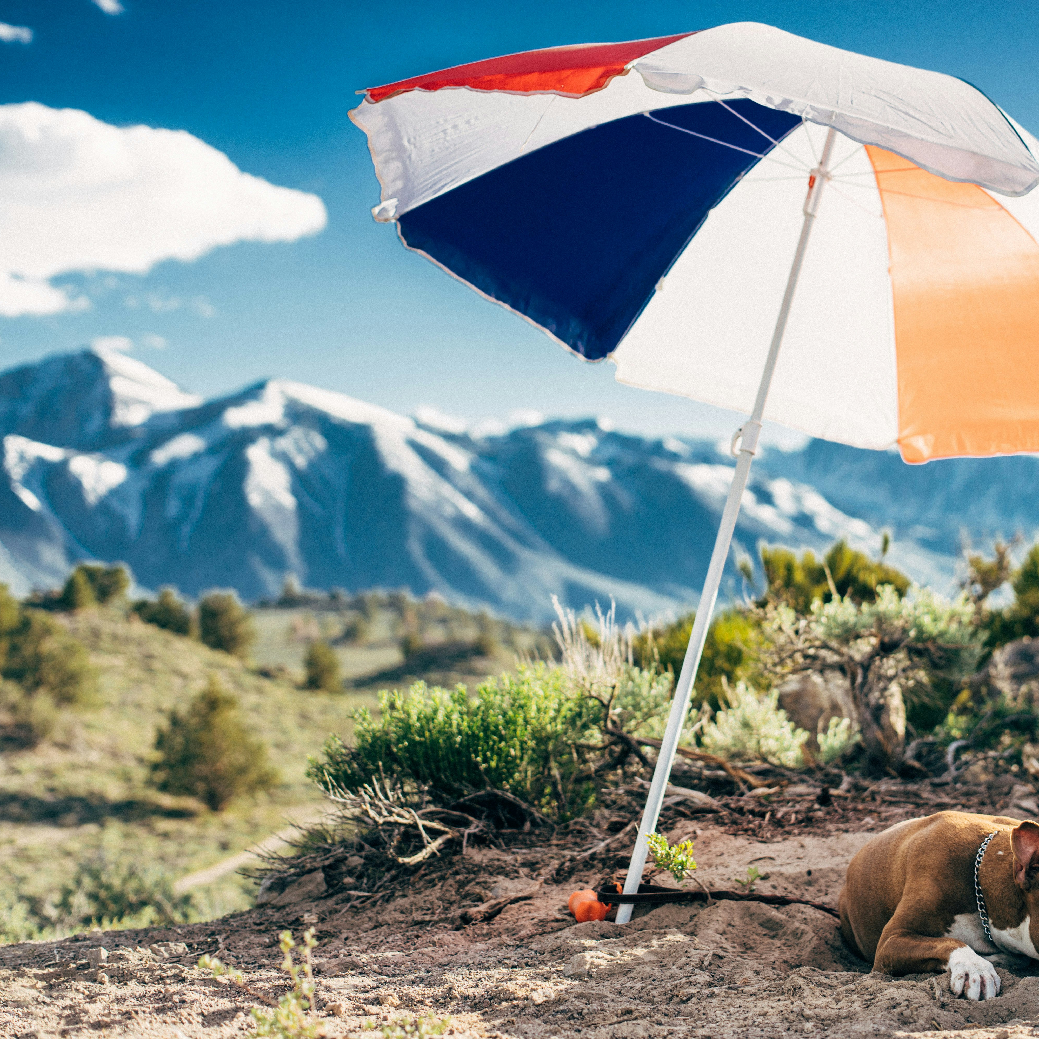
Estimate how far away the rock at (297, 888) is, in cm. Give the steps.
Opposite edges: (258, 898), (327, 884)
Actual span ≈ 31.4 cm
Apparent span = √((327 - 258)² + (898 - 884)²) = 70 px
Focal length ≈ 870 px
Depth = focal length · actual span / apparent span = 870 · 31.4 / 70 = 390.3 cm
